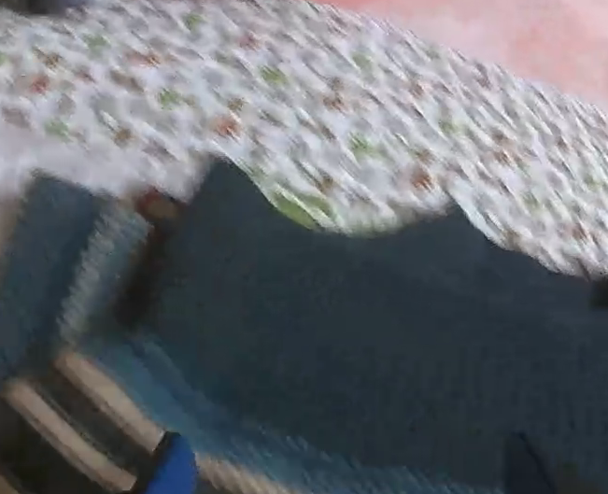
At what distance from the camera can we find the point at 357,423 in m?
0.20

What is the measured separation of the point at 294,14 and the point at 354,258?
18.9cm

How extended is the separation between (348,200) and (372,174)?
0.02 m

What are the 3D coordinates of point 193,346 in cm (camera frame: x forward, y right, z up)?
(18.8, -3.7, -3.3)

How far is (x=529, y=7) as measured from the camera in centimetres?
44.5

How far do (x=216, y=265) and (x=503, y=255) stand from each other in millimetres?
144

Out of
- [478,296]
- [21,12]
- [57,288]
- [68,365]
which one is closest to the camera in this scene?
[68,365]

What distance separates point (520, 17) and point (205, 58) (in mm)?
282

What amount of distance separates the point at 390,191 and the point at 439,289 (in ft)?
0.21

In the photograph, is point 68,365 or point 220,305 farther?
point 220,305

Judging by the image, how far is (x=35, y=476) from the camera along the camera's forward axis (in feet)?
0.49

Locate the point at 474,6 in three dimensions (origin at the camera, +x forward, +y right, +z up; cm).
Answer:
(41.4, 13.1, 19.4)

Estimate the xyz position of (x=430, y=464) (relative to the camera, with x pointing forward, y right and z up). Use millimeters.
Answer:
(193, 45, -78)

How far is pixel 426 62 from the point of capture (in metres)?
0.35

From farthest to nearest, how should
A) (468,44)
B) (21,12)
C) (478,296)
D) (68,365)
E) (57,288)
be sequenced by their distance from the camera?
(468,44)
(21,12)
(478,296)
(57,288)
(68,365)

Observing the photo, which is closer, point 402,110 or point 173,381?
point 173,381

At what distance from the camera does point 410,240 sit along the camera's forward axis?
0.26 metres

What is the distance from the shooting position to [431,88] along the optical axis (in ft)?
1.09

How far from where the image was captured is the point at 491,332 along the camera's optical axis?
232 millimetres

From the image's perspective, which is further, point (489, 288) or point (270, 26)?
point (270, 26)

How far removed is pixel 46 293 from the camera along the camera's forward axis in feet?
0.62

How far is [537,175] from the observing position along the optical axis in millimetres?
315

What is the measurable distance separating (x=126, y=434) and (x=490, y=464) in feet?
0.43
